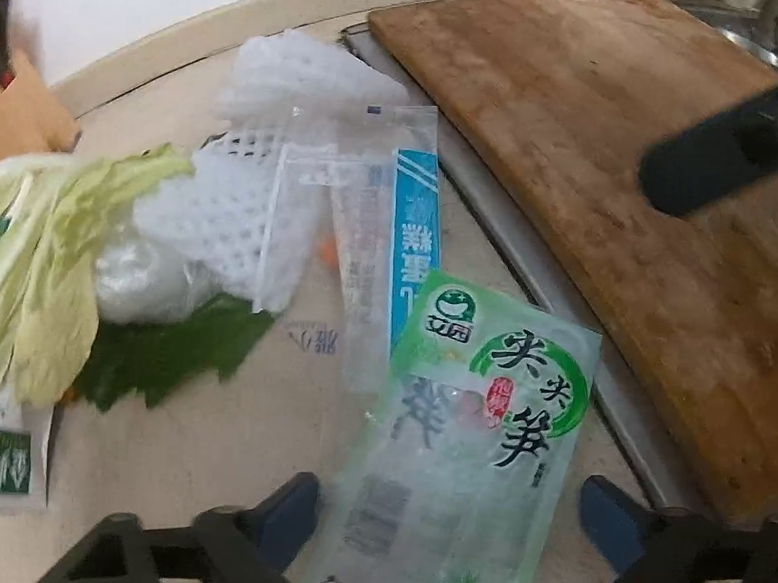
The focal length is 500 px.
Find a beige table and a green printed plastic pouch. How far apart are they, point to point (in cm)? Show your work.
Beige table: pixel (194, 459), depth: about 16.5 cm
Green printed plastic pouch: pixel (478, 440), depth: about 15.8 cm
Offset across the image: about 10.5 cm
Depth offset = 16.5 - 15.8 = 0.7 cm
Distance = sqrt(offset across the image^2 + depth offset^2) = sqrt(10.5^2 + 0.7^2) = 10.5 cm
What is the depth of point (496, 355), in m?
0.168
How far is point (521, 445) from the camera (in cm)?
15.7
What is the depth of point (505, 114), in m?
0.221
